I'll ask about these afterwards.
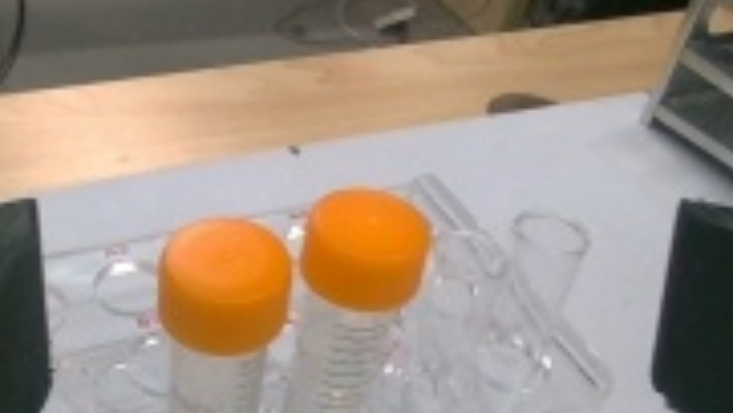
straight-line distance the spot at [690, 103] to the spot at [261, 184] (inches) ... 8
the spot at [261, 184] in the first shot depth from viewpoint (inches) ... 14
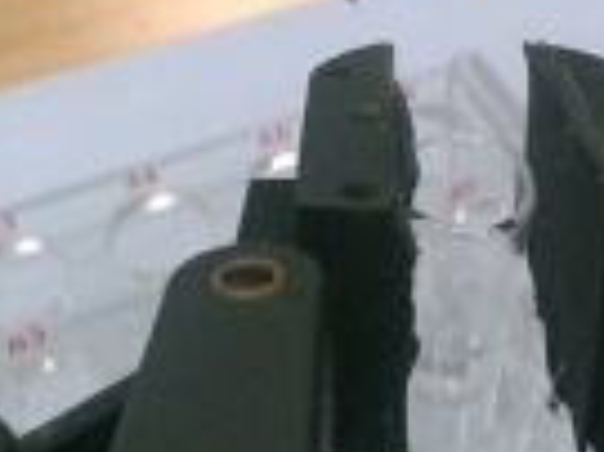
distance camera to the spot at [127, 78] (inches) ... 11
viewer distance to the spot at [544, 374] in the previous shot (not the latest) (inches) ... 8
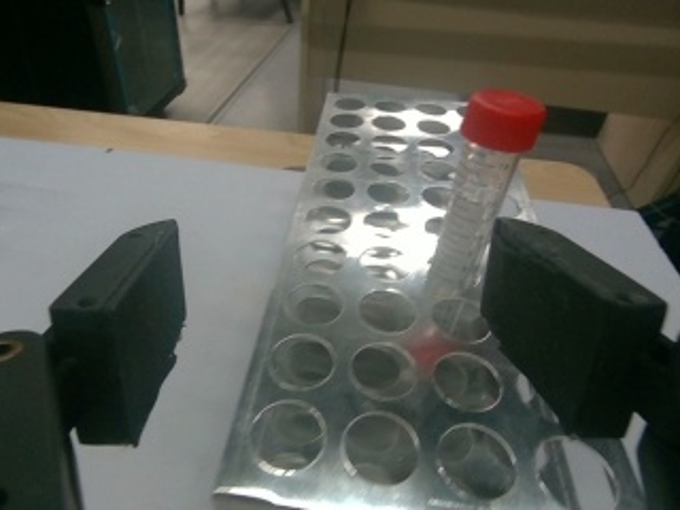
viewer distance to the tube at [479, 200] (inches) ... 6
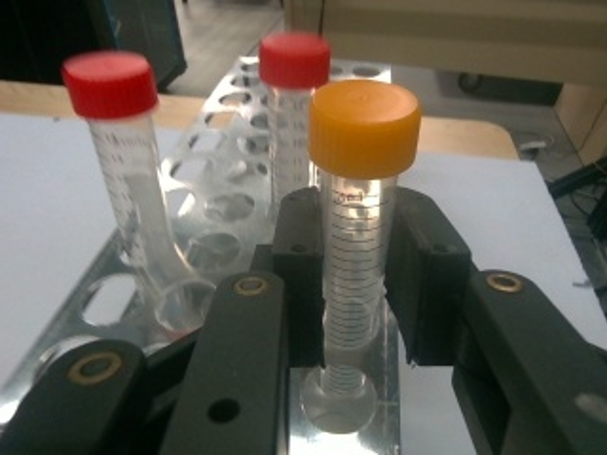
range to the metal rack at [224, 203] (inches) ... 6
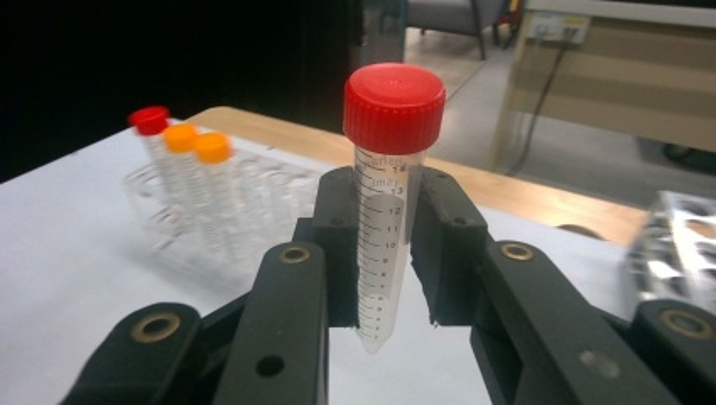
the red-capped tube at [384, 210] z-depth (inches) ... 3
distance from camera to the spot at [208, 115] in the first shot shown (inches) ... 17
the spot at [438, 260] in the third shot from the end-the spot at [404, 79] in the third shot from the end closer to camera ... spot at [438, 260] in the third shot from the end
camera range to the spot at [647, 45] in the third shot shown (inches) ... 50
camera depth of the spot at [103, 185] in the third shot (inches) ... 13
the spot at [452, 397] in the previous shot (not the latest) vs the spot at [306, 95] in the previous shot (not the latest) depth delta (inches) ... 2
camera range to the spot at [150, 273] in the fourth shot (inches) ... 5
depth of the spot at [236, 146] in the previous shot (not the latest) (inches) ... 8
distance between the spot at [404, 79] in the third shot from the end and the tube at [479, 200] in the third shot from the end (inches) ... 54
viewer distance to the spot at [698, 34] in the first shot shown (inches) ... 16
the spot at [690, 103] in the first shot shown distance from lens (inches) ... 17
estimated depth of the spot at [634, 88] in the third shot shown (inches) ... 53
